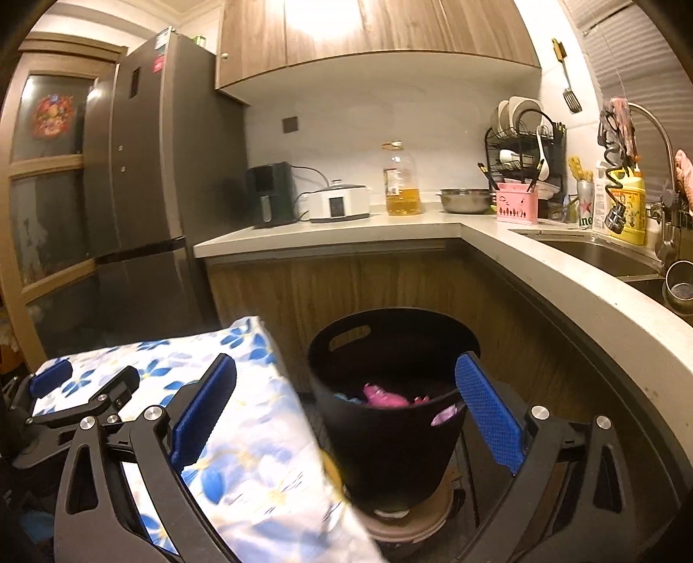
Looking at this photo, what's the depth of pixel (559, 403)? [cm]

27.0

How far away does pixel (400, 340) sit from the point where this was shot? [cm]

43.7

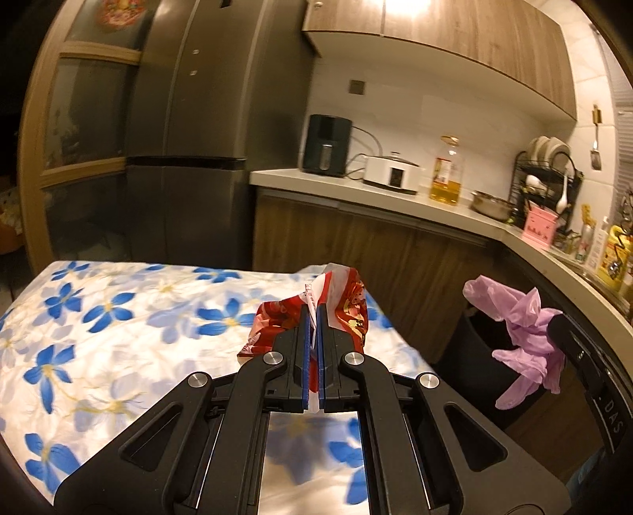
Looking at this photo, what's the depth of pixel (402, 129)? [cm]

115.8

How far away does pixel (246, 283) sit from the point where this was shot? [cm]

44.0

